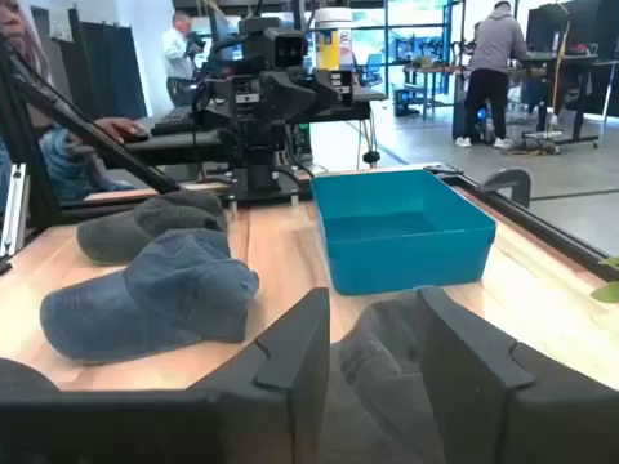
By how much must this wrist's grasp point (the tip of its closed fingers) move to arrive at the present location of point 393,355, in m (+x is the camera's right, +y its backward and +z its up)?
(0.044, -0.191, -0.070)

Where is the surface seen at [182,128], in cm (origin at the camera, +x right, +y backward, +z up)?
(-32.3, -109.4, 26.6)

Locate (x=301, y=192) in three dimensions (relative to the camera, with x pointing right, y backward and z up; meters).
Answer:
(-0.013, -0.752, 0.070)

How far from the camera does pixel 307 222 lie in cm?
66.0

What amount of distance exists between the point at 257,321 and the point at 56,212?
500mm

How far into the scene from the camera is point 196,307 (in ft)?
1.26

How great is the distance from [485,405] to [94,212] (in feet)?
2.55

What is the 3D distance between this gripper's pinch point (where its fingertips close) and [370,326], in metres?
0.21

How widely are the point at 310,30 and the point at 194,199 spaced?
2.198ft

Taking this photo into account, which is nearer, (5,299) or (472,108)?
(5,299)

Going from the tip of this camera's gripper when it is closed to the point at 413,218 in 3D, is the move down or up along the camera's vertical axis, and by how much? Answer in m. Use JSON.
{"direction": "up", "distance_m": 0.040}

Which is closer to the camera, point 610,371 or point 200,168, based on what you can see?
point 610,371

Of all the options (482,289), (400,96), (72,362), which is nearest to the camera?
(72,362)

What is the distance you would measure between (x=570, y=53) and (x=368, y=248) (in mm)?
3989

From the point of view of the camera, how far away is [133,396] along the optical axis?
0.04m

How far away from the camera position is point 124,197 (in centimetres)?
78.0

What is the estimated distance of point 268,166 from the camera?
0.74 metres

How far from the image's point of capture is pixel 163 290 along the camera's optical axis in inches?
14.97

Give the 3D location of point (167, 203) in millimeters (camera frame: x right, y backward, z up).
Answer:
(-201, -606, 41)

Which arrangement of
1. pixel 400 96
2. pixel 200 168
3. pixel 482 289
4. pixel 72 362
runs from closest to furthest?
pixel 72 362 < pixel 482 289 < pixel 200 168 < pixel 400 96

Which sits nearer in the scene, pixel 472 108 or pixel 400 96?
pixel 472 108

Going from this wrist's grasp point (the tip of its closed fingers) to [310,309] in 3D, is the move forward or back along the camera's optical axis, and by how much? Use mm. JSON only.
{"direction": "back", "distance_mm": 20}

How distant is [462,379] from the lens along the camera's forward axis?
76 mm

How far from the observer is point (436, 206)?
1.948 feet

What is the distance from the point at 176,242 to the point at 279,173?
418 mm

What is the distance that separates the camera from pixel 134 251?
56.3cm

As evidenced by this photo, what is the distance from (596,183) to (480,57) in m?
1.36
